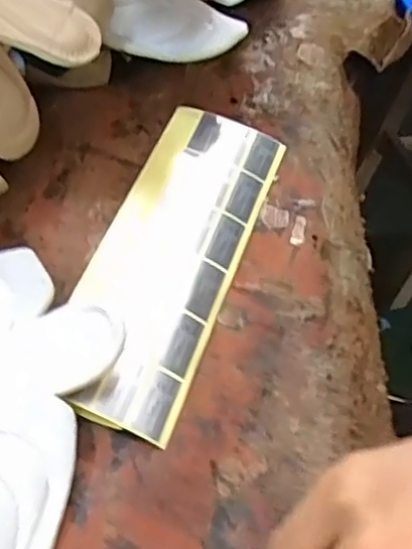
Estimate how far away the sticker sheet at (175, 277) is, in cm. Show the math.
Edge pixels: (220, 117), (97, 424)
Physical size ≈ 22.1 cm
Apparent size = √((220 − 97)² + (424 − 117)²) = 331 px
Focal length ≈ 660 px
Distance from the camera = focal length × physical size ÷ apparent size = 660 × 22.1 ÷ 331 = 44.1 cm
